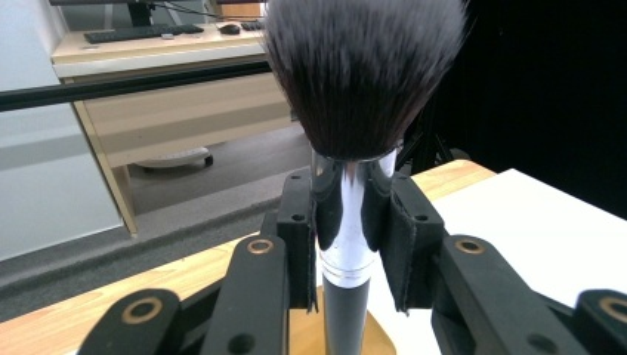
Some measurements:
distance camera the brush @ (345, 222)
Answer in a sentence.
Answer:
The estimated depth of the brush @ (345, 222) from the camera is 0.3 ft.
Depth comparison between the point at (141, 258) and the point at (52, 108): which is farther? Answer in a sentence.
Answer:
For the point at (141, 258) versus the point at (52, 108), the deeper object is the point at (141, 258).
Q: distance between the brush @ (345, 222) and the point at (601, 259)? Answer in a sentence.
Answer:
The 3D distance between the brush @ (345, 222) and the point at (601, 259) comes to 1.6 ft.
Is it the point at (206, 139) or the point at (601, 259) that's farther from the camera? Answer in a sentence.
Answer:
Of the two, the point at (206, 139) and the point at (601, 259), the farther is the point at (206, 139).
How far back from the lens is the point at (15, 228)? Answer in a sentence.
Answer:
In camera coordinates, the point at (15, 228) has a depth of 3.8 ft.
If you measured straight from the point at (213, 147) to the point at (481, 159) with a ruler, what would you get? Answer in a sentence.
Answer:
The estimated distance from the point at (481, 159) to the point at (213, 147) is 5.1 ft.
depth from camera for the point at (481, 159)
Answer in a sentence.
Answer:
The distance from the camera to the point at (481, 159) is 4.8 ft.
